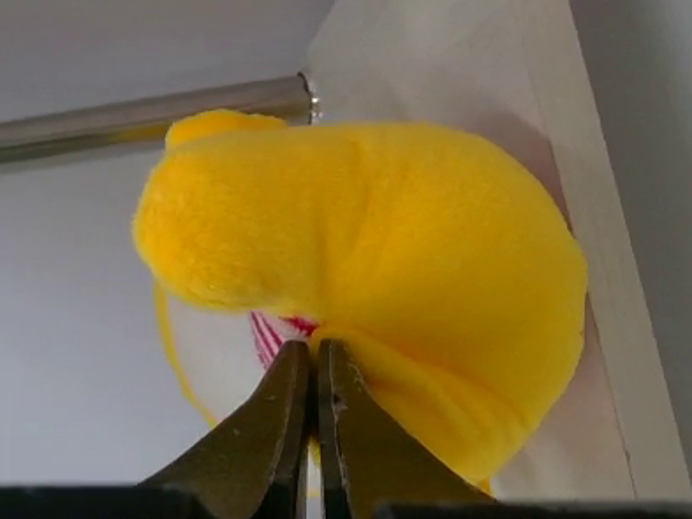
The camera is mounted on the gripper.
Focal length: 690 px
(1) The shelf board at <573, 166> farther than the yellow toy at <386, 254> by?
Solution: About 0.030 meters.
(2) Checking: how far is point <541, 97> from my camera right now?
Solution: Roughly 0.163 meters from the viewpoint.
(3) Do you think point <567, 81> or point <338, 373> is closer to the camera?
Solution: Point <338, 373>, by the look of it.
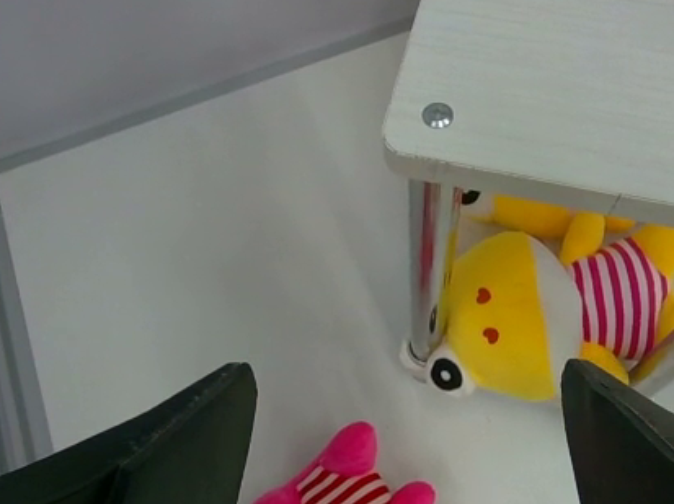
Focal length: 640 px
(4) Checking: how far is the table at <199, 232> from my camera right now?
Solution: Roughly 0.637 meters from the viewpoint.
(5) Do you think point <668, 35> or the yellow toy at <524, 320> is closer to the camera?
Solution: Point <668, 35>, by the look of it.
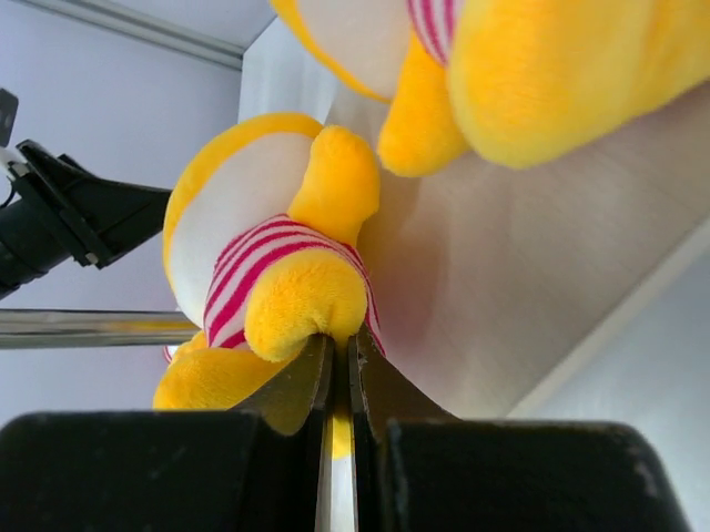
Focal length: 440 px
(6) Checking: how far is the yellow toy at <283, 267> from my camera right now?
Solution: Roughly 0.124 meters from the viewpoint.
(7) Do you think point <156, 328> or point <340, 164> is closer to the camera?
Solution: Point <340, 164>, by the look of it.
